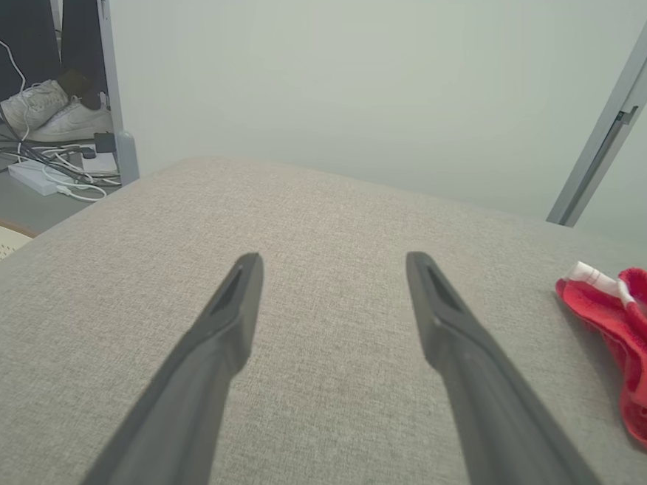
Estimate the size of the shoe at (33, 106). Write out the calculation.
Actual size ≈ 21.9 cm
Opposite edges: (7, 121), (63, 91)
Apparent size = √((63 − 7)² + (121 − 91)²) = 64 px
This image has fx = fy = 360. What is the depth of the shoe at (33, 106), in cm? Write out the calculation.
Depth = focal length × actual size ÷ apparent size = 360 × 21.9 ÷ 64 = 123.2 cm
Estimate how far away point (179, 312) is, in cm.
24.0
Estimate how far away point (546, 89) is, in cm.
65.7
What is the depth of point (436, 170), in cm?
76.1
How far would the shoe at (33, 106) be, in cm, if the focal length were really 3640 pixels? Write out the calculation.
Depth = focal length × actual size ÷ apparent size = 3640 × 21.9 ÷ 64 = 1245.6 cm
